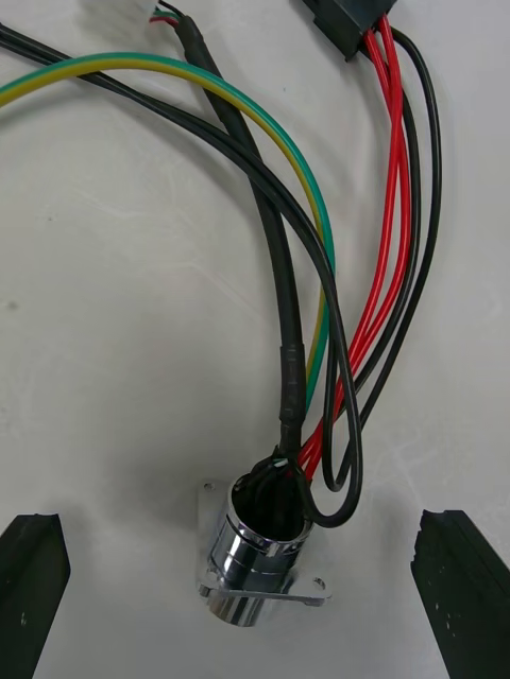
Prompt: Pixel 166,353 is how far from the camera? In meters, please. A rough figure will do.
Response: About 0.11 m.

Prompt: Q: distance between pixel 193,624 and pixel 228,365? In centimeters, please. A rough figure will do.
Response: Around 8 cm.

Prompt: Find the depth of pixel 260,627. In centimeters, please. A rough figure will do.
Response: It's roughly 12 cm from the lens.

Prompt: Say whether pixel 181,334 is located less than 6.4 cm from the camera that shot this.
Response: no

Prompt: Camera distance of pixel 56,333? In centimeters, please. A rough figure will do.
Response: I'd estimate 11 cm.

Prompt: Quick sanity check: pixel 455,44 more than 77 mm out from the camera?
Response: yes

